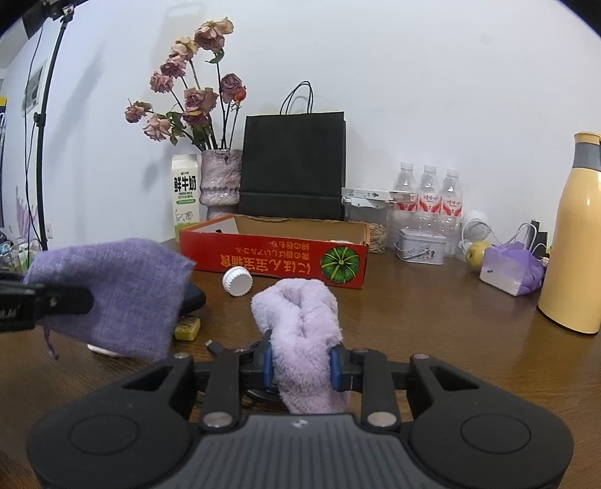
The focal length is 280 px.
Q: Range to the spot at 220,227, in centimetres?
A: The depth is 60.3 centimetres.
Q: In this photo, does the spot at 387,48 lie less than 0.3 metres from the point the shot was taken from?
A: nope
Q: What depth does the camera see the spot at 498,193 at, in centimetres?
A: Close to 60.2 centimetres.
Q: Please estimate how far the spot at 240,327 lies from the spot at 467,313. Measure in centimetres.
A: That's roughly 30.7 centimetres.
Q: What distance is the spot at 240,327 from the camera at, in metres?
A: The spot at 240,327 sits about 0.305 metres away.
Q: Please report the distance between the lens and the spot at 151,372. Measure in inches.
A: About 2.9 inches from the camera.
